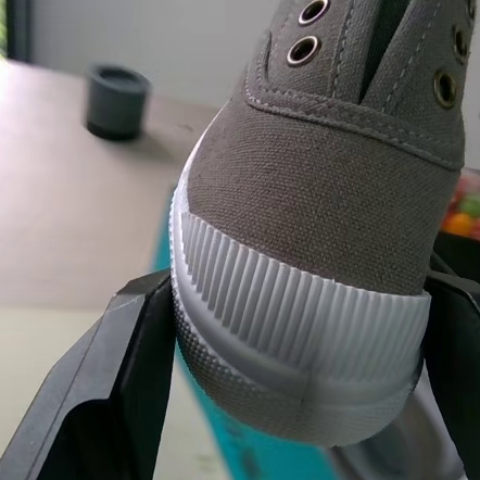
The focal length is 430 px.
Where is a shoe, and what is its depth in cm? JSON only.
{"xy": [317, 184], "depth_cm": 7.2}
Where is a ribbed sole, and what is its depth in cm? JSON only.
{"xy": [310, 357], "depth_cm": 7.1}
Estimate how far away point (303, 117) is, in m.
0.074
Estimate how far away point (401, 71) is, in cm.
7.6
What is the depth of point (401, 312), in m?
0.075
